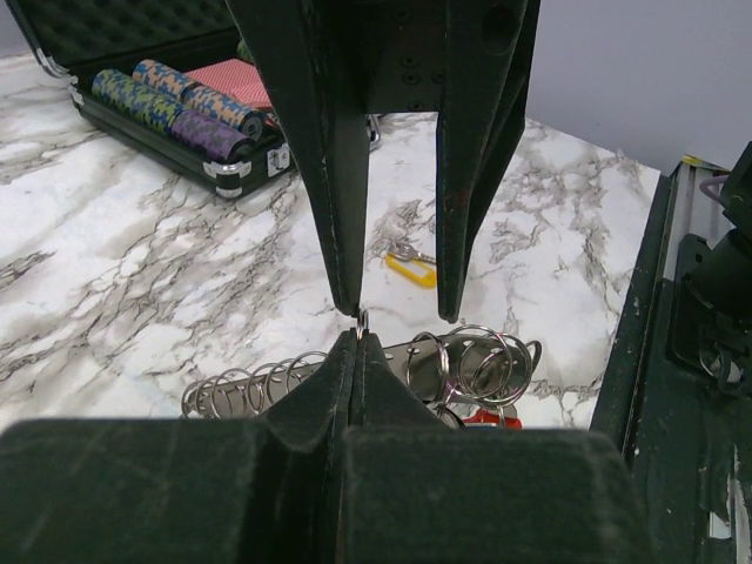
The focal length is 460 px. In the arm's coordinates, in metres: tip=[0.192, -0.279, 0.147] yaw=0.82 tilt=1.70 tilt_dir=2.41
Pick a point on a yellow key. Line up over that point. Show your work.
Yellow key: pixel (414, 269)
Going straight down, the gripper lands at: (326, 508)
Offset right in the picture ≈ 0.055 m
Offset up in the picture ≈ 0.191 m
Picture right, in the arm's axes = (cos(yaw), sin(yaw)) = (cos(0.82), sin(0.82)) = (0.682, 0.731)
Picture up, in the arm's axes = (-sin(yaw), cos(yaw)) = (-0.731, 0.682)
Move = offset right × picture right + offset up × picture up = 0.055 × (0.682, 0.731) + 0.191 × (-0.731, 0.682) = (-0.102, 0.170) m
Goal = tip + move = (0.192, -0.279) + (-0.102, 0.170) = (0.090, -0.109) m
Distance to move = √((-0.102)² + 0.170²) = 0.198 m
Already lined up (within 0.02 m)? 0.198 ≥ 0.02, so no
